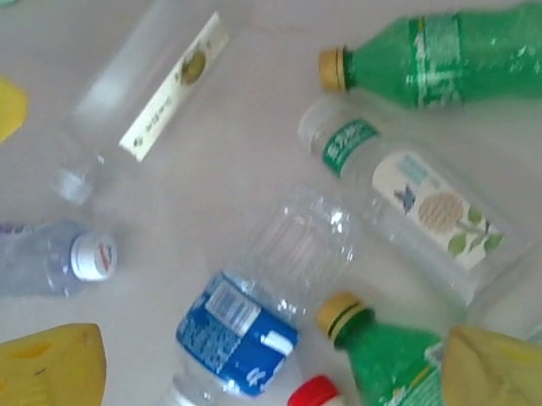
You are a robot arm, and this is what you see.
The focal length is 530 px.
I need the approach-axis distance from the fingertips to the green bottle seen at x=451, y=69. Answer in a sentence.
The forward offset of the green bottle seen at x=451, y=69 from the gripper's fingertips along the gripper's axis is 0.24 metres.

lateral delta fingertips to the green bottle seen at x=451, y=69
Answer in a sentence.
Measured sideways from the fingers, the position of the green bottle seen at x=451, y=69 is 0.11 metres right.

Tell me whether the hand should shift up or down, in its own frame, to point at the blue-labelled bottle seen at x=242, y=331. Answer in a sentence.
In the tool frame, the vertical direction toward the blue-labelled bottle seen at x=242, y=331 is down.

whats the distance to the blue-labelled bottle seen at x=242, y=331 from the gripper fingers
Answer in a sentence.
The distance from the fingertips to the blue-labelled bottle seen at x=242, y=331 is 0.20 metres.

